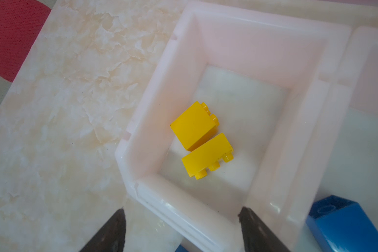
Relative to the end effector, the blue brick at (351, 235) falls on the right.
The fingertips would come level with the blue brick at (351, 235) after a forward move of 0.7 centimetres.
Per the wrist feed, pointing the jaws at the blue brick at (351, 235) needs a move down.
